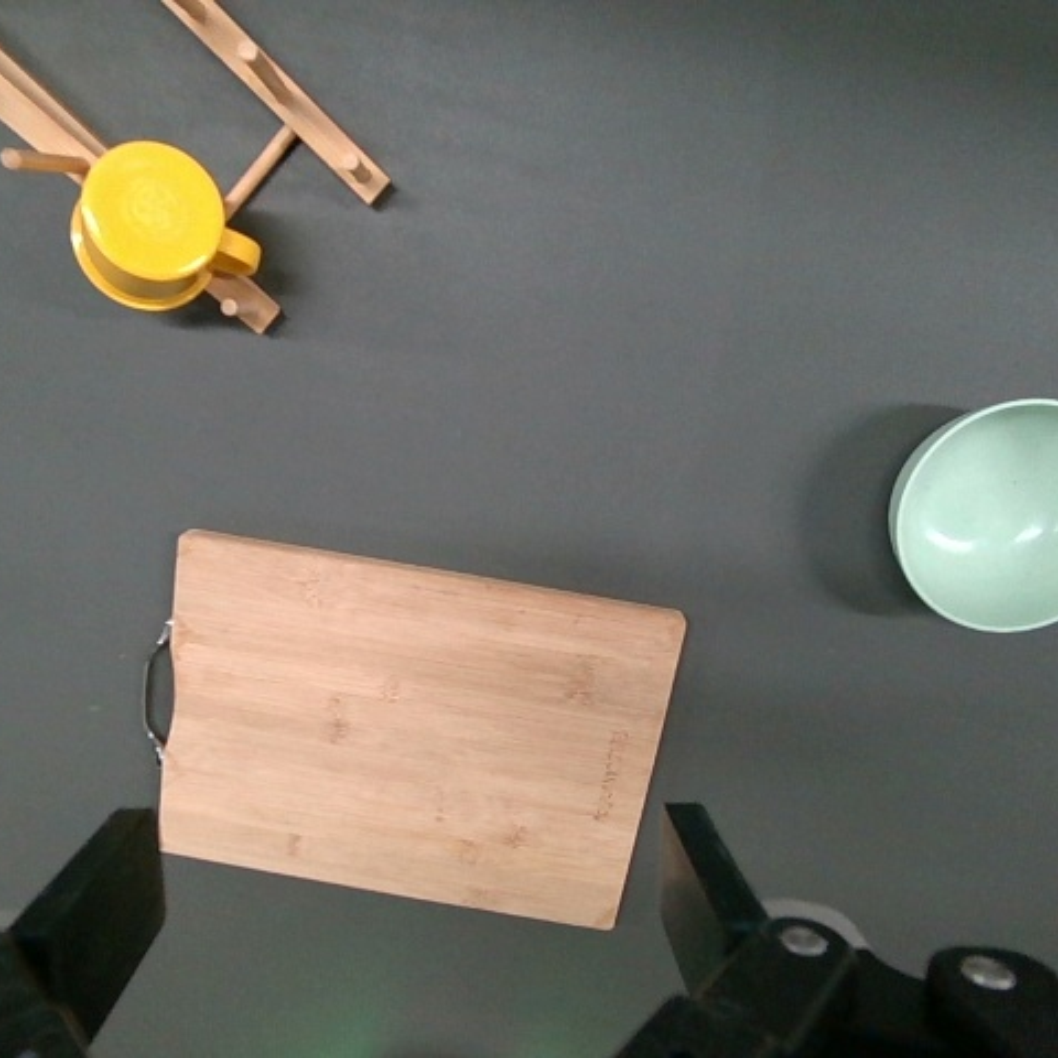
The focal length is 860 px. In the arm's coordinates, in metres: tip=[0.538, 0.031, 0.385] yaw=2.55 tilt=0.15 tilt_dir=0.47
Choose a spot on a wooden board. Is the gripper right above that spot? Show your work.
Wooden board: at (395, 728)
Where the gripper would land: (494, 504)
Offset right in the image ≈ -0.067 m
Offset up in the image ≈ -0.151 m
Image right, in the arm's axes = (cos(yaw), sin(yaw)) = (cos(2.55), sin(2.55)) = (-0.830, 0.558)
Image up, in the arm's axes = (-sin(yaw), cos(yaw)) = (-0.558, -0.830)
Move = offset right × image right + offset up × image up = -0.067 × (-0.830, 0.558) + (-0.151) × (-0.558, -0.830) = (0.140, 0.088) m
New position = tip + move = (0.538, 0.031) + (0.140, 0.088) = (0.678, 0.119) m
Length of the move = √(0.140² + 0.088²) = 0.165 m
Lined up (within 0.02 m)? 0.165 ≥ 0.02, so no
